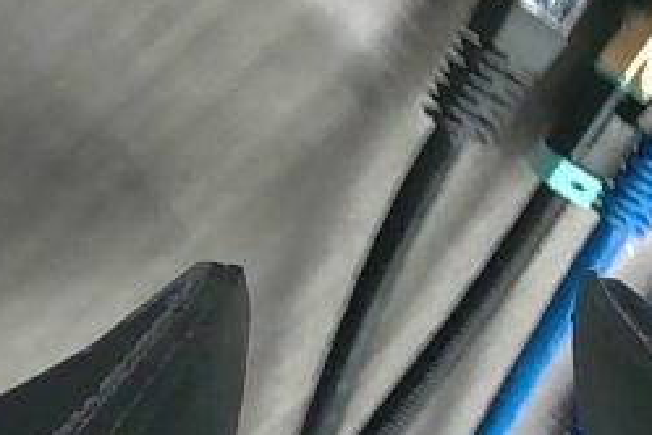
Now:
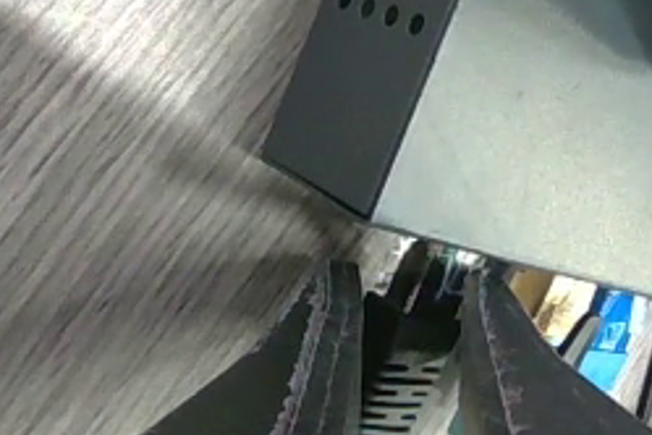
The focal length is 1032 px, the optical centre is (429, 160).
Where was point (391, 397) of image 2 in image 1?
[486, 83]
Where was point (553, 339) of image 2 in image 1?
[643, 92]
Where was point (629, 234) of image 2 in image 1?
out of view
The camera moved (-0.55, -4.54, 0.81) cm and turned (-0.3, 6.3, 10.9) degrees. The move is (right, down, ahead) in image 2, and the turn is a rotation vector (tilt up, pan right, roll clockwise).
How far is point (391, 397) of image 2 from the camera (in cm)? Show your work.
Same point in image 1: (486, 83)
Lens distortion: small
Without the rotation = (486, 83) rotated by (0.3, -6.3, -10.9) degrees = (357, 79)
Parallax in y = 79 - 397 = -318 px
Pixels from centre = 79 - 160 = -81 px
Depth = (focal length * move down - pixels from centre * move ahead) / parallax = (1032 * (-4.54) - (-81) * 0.81) / (-318) = (-4685.28 - (-65.61)) / (-318) = -4619.67 / (-318) = 14.5 cm
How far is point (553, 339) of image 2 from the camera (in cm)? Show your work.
Same point in image 1: (643, 92)
Lens distortion: small
Without the rotation = (643, 92) rotated by (0.3, -6.3, -10.9) degrees = (511, 60)
Parallax in y = 60 - 339 = -279 px
Pixels from centre = 60 - 160 = -100 px
Depth = (focal length * move down - pixels from centre * move ahead) / parallax = (1032 * (-4.54) - (-100) * 0.81) / (-279) = (-4685.28 - (-81)) / (-279) = -4604.28 / (-279) = 16.5 cm
